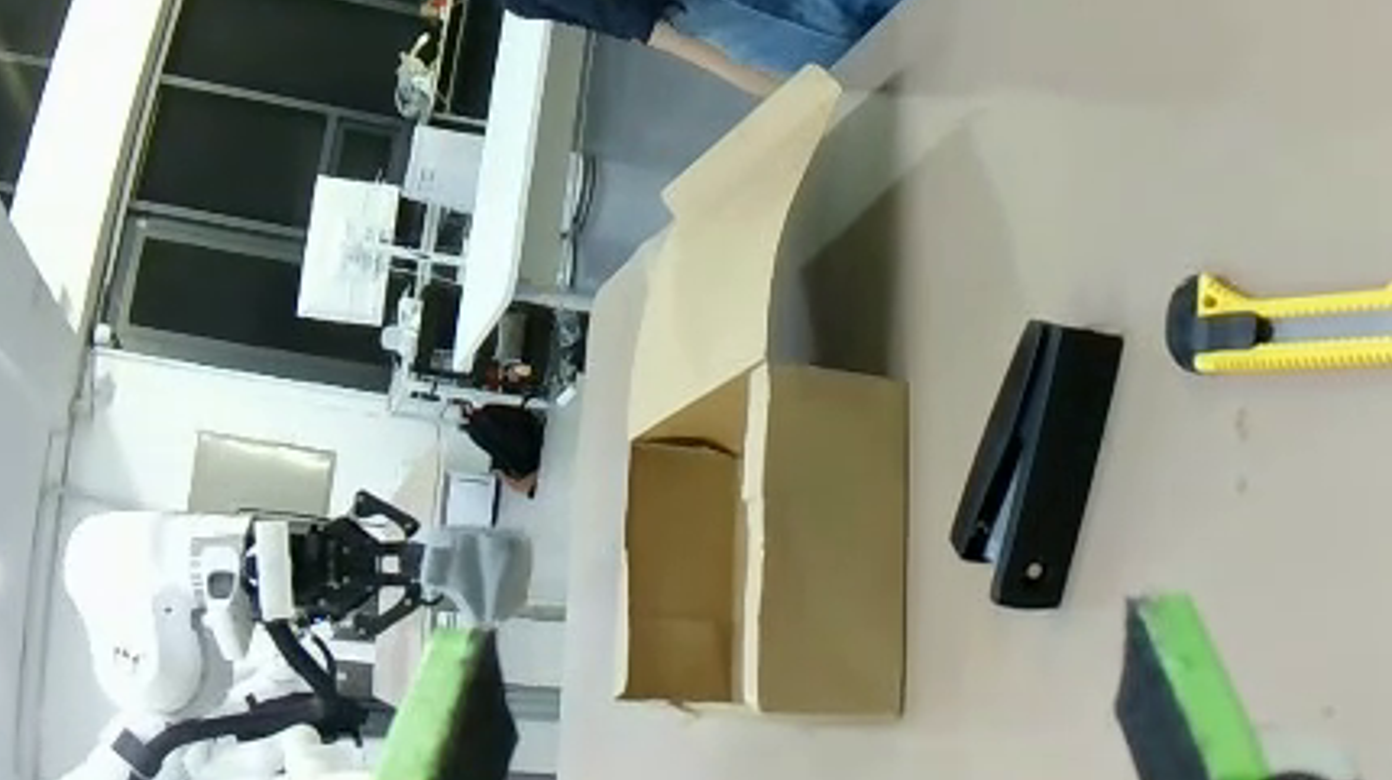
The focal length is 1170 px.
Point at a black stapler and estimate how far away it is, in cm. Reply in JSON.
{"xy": [1034, 464], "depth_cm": 46.7}
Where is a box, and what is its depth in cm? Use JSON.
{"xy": [768, 464], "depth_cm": 59.1}
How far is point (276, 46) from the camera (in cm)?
637.6
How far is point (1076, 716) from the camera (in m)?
0.457
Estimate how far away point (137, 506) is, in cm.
546.8
